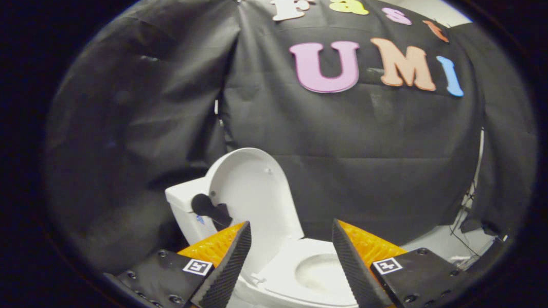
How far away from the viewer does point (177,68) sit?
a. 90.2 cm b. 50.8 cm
b.
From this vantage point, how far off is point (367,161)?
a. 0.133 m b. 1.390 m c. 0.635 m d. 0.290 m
c.
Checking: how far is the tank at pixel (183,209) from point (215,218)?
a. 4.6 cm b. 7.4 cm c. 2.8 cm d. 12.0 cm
b.
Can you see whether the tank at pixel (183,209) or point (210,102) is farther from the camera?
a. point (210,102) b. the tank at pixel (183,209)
a.
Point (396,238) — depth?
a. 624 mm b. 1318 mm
a.
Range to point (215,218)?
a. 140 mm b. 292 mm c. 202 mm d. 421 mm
b.
